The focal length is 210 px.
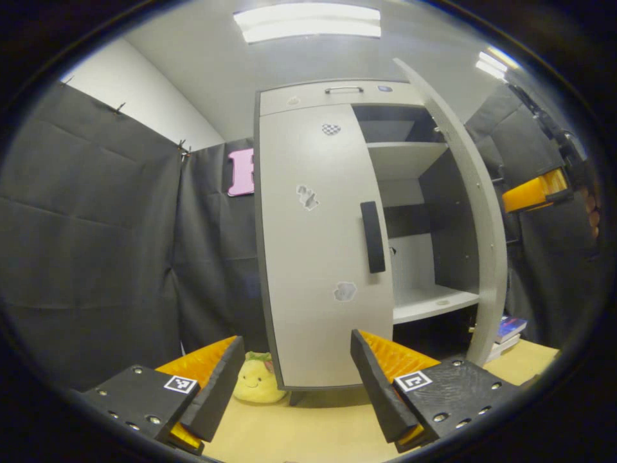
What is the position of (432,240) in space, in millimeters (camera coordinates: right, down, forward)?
(526, 39, 755)

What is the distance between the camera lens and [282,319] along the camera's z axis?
0.463 m

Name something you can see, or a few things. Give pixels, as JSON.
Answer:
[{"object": "plush toy", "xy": [257, 381]}]

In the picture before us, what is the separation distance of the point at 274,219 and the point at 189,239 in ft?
2.998

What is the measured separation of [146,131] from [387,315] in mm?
1766

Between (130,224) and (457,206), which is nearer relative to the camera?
(457,206)

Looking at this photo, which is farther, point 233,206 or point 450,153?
point 233,206

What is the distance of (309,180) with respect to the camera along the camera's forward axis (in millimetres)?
531

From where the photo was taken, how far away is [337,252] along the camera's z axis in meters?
0.485

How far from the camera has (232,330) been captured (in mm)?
1079

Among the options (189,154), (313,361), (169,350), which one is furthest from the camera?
(189,154)

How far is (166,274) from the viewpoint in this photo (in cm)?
102.2

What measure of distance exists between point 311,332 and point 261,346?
2.831 feet

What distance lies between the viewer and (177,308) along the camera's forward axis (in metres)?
1.021

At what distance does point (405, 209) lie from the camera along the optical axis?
0.802m

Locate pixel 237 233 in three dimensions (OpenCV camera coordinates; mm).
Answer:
(-424, 15, 1178)

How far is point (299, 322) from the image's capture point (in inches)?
18.04

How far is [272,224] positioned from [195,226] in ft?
2.942
